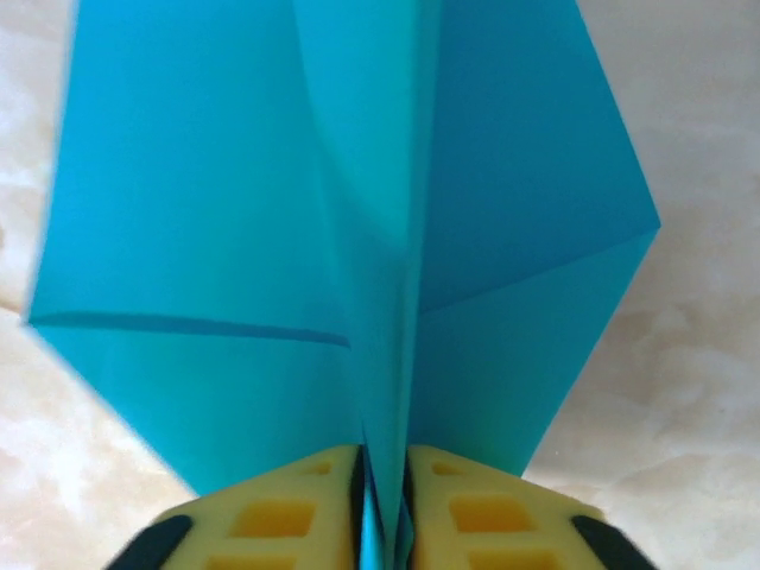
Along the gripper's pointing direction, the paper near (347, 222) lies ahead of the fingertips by two centimetres.
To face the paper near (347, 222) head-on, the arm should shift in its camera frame up.
